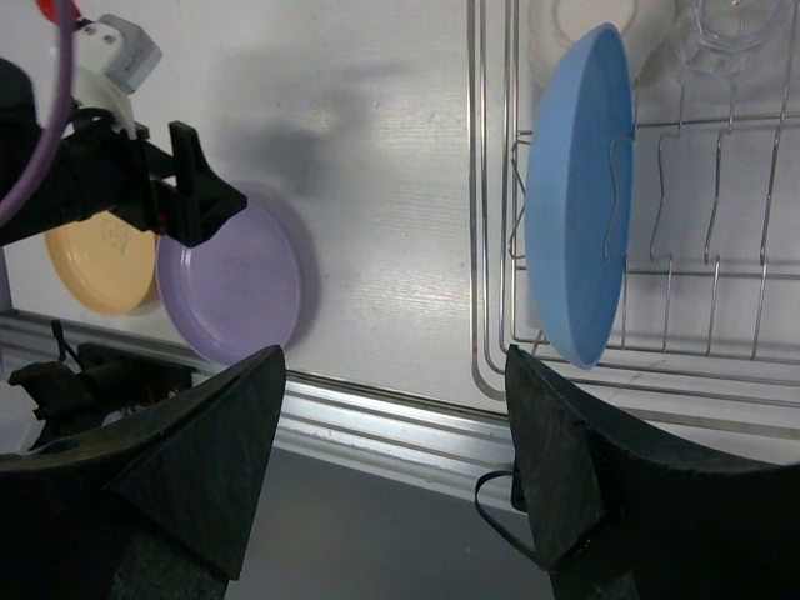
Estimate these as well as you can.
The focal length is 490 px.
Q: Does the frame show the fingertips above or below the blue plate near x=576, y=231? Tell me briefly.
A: In the frame, the fingertips are below the blue plate near x=576, y=231.
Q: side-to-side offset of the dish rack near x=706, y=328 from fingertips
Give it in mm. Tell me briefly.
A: 239 millimeters right.
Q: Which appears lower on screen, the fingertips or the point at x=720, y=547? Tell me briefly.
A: In the photo, the point at x=720, y=547 appears lower than the fingertips.
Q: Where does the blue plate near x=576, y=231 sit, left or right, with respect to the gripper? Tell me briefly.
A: Pretty sure it's right.
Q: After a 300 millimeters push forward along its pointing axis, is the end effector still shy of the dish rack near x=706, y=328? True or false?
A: false
